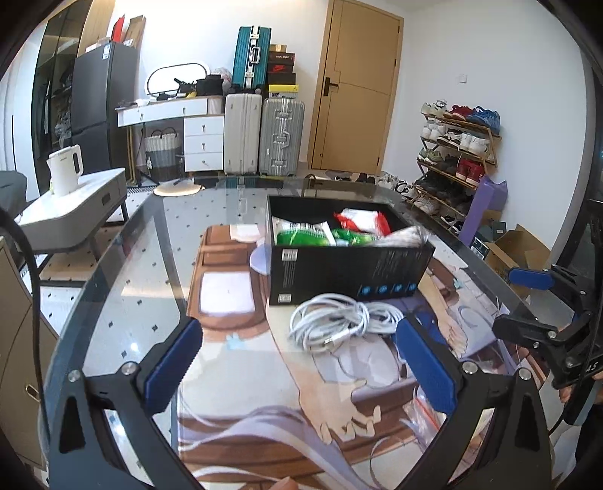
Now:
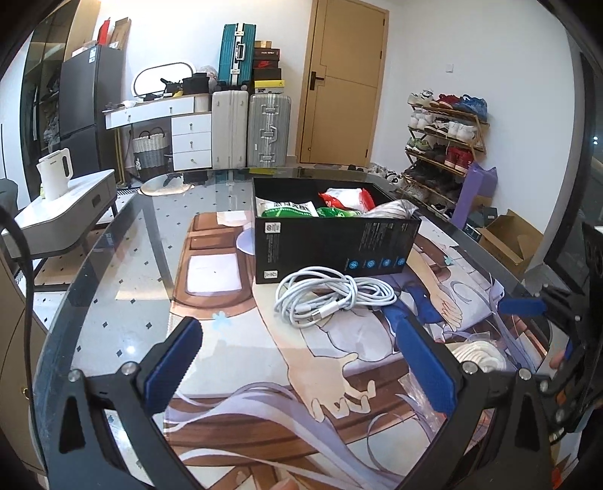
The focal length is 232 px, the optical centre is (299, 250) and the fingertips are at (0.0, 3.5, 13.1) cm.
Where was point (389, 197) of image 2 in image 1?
[404, 222]
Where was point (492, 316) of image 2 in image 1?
[496, 342]
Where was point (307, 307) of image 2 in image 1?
[320, 333]
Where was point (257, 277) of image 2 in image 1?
[270, 300]
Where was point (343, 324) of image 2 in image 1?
[354, 350]
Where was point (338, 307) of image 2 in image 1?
[350, 335]
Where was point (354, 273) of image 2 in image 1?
[366, 299]
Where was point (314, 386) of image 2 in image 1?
[323, 410]
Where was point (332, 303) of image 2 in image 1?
[344, 331]
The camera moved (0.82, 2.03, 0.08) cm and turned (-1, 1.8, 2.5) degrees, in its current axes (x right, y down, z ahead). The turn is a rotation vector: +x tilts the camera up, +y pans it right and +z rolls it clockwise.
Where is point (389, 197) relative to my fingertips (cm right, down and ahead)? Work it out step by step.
Match in image 1: (404, 222)
Lens distortion: small
Corrected for the turn = (404, 222) rotated by (1, -1.8, -2.5) degrees = (394, 214)
Parallax in y = 214 − 197 = 17 px
Pixels from centre = 214 − 250 = -36 px
Depth = (focal length × move down − pixels from centre × move ahead) ÷ parallax = (232 × 2.03 − (-36) × 0.08) ÷ 17 = (470.96 − (-2.88)) ÷ 17 = 473.84 ÷ 17 = 27.9 cm
Right of the camera ≈ 11.6 cm
Down from the camera ≈ -6.8 cm
Offset = (right, down, depth) − fingertips = (11.6, -6.8, 27.9) − (0.0, 3.5, 13.1) = (11.6, -10.3, 14.8) cm
Between the fingers? no
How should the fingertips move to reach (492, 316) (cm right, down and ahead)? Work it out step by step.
Match in image 1: (496, 342)
Lens distortion: too large to triangulate
Depth ≈ 20.9 cm
Right of the camera ≈ 24.3 cm
Down from the camera ≈ 8.3 cm
Offset = (right, down, depth) − fingertips = (24.3, 8.3, 20.9) − (0.0, 3.5, 13.1) = (24.3, 4.8, 7.8) cm
Between the fingers? no
